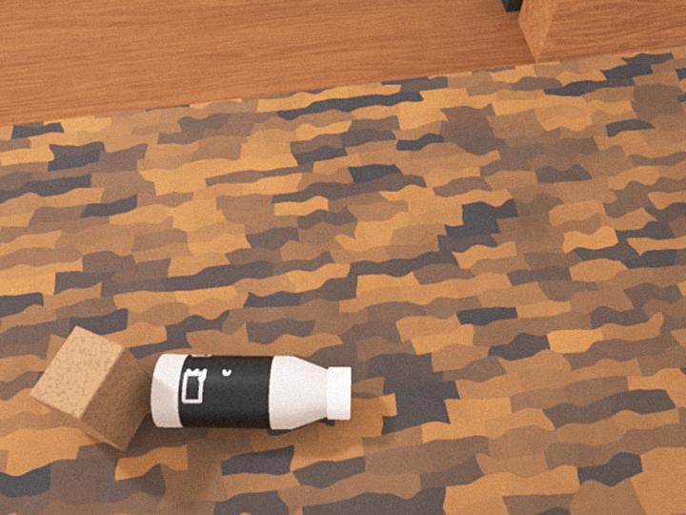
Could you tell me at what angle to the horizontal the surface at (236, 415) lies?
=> ~56°
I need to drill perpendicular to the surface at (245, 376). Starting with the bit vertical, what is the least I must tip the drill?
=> ~7°
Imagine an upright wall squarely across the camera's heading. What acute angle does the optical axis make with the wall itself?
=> ~30°
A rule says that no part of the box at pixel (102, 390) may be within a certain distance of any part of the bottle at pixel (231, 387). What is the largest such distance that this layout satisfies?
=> ~0.7 cm
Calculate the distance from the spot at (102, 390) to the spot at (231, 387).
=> ~6.8 cm
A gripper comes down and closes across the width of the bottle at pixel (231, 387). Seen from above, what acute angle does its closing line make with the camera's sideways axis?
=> ~88°
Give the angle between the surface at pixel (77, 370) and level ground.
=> ~0°
